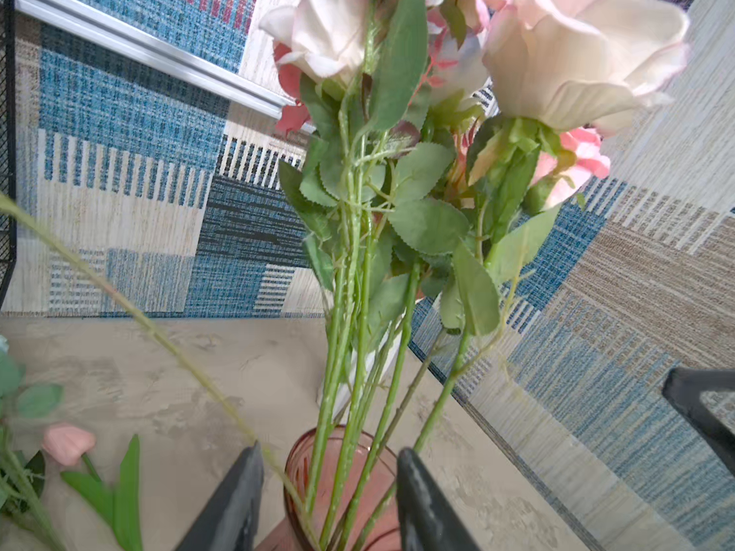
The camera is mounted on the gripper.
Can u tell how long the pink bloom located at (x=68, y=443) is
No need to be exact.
4 cm.
